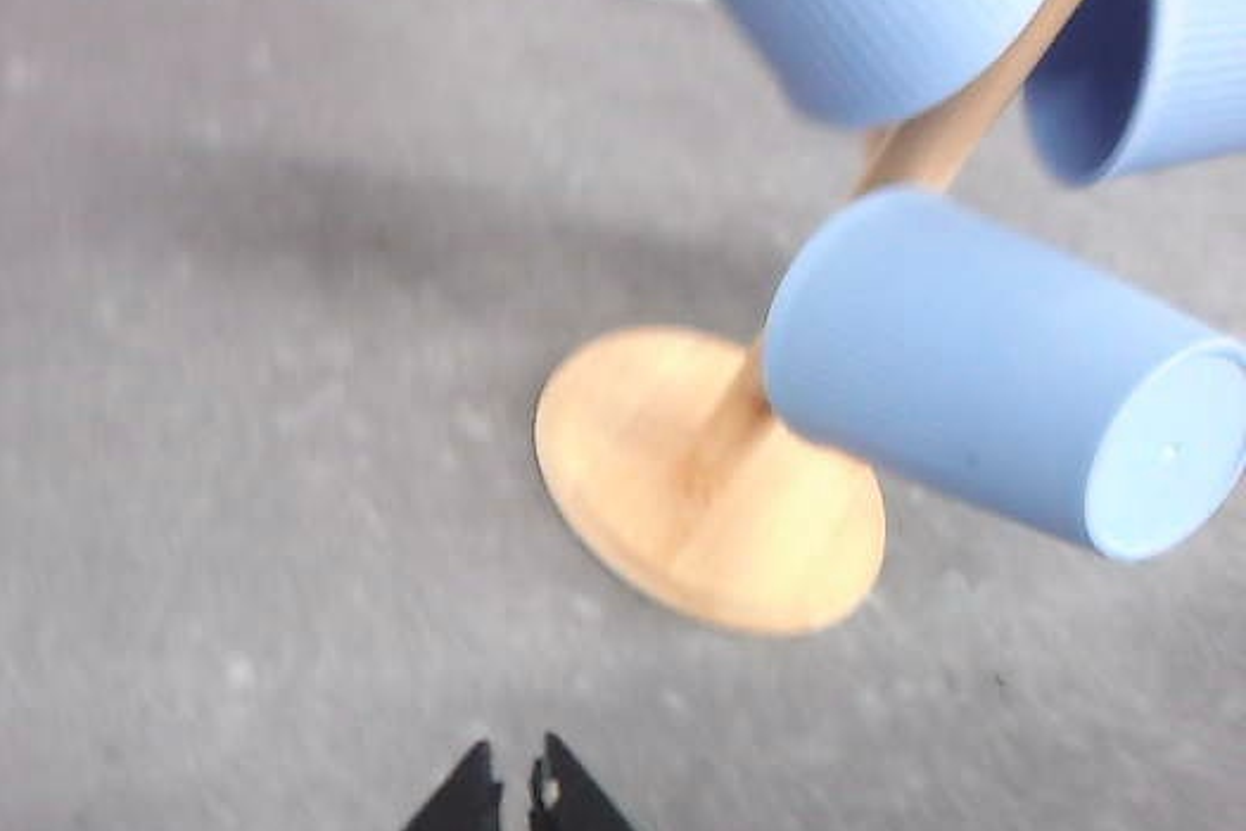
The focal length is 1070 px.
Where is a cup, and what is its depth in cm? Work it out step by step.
Pixel: (948, 350)
Edges: (963, 496), (1060, 251)
Size in the image = sqrt((1060 - 963)**2 + (496 - 251)**2) = 264 px
True size ~ 6.9 cm
Distance from the camera = focal length * true size / size in the image = 1070 * 6.9 / 264 = 28.0 cm
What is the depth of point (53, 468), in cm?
35.4
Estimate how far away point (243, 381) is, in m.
0.405
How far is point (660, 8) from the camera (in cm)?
72.6
